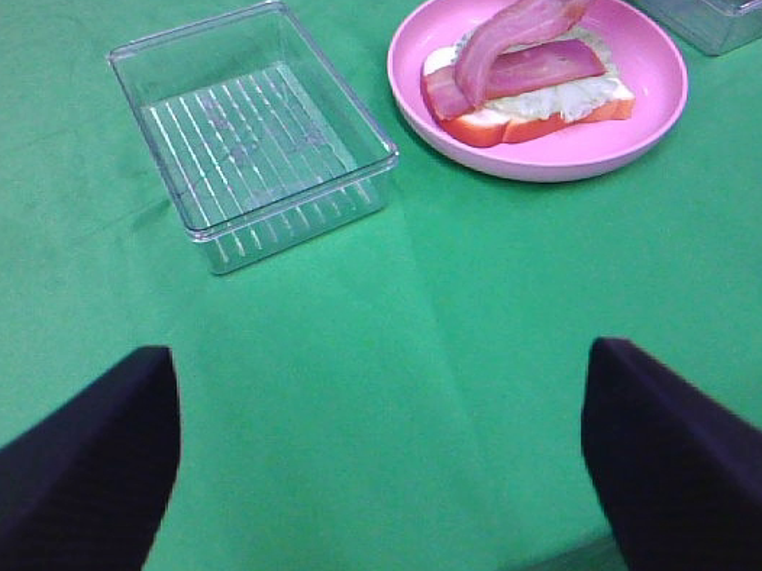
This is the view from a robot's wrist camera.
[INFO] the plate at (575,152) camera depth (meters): 0.492
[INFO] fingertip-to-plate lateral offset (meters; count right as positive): +0.141
